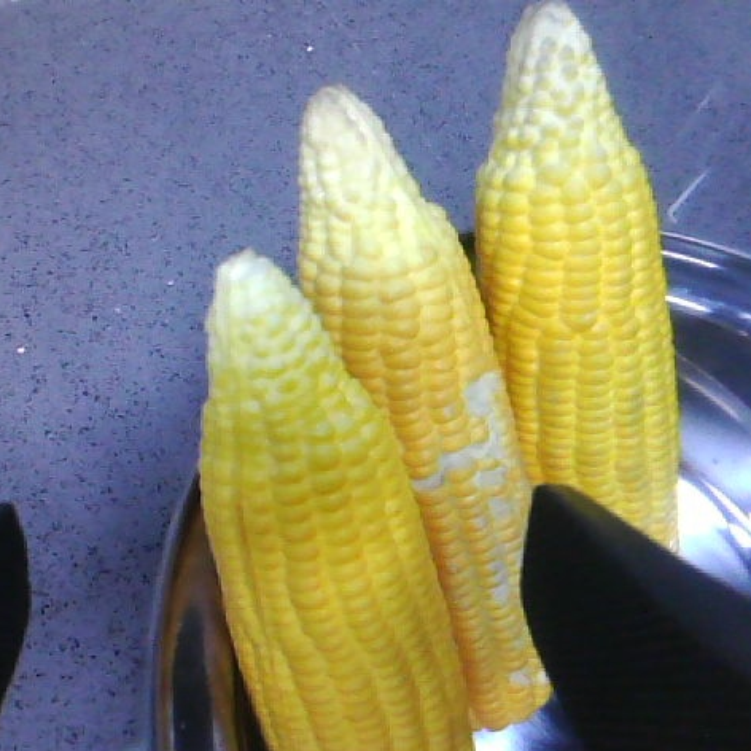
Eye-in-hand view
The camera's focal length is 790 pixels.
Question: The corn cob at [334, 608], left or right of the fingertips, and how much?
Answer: 0.012 meters to the right

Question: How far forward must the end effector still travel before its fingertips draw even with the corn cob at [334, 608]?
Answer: ~0.027 meters

